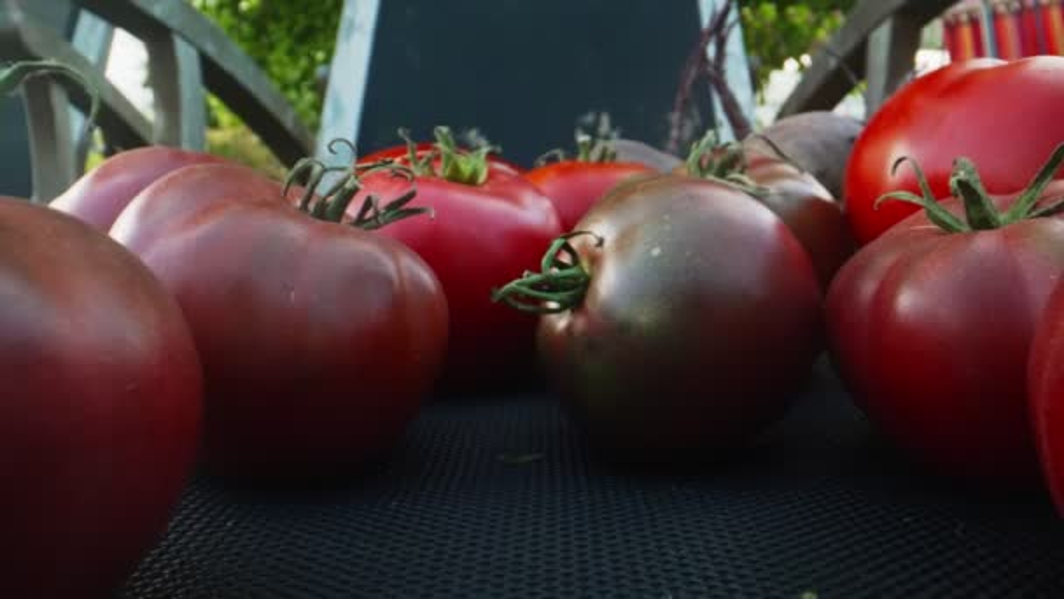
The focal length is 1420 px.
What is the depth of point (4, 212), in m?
0.28
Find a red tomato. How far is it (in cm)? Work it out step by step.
Position in the image: (289, 323)
Endpoints: (167, 176), (394, 442)
Span in the image = √((394 - 167)² + (442 - 176)²) = 350 px
Real span ≈ 8.8 cm
Depth = focal length × real span / span in the image = 1420 × 8.8 / 350 = 35.7 cm
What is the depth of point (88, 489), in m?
0.27
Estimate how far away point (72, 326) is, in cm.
27.4
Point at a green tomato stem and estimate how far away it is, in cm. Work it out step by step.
Position in the image: (349, 193)
Endpoints: (286, 183), (433, 211)
Span in the image = √((433 - 286)² + (211 - 183)²) = 150 px
Real span ≈ 4.1 cm
Depth = focal length × real span / span in the image = 1420 × 4.1 / 150 = 38.8 cm
